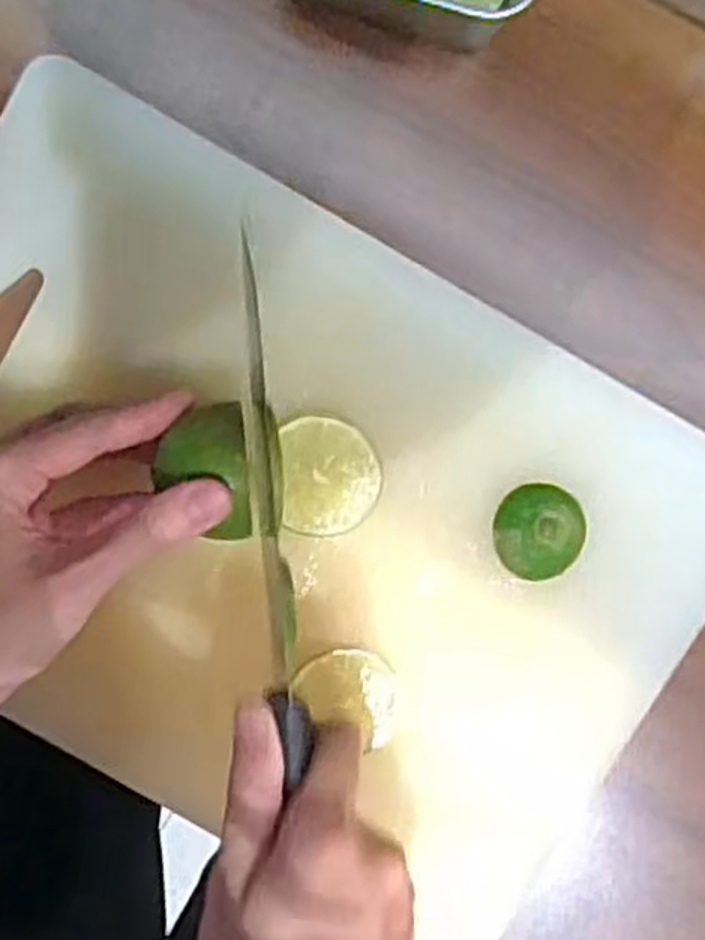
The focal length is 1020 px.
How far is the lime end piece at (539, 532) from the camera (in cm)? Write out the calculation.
Edge pixels: (539, 482), (539, 582)
Actual size ~ 4.0 cm
Size in the image = 582 - 482 = 100 px
Depth = focal length * actual size / size in the image = 1020 * 4.0 / 100 = 40.8 cm
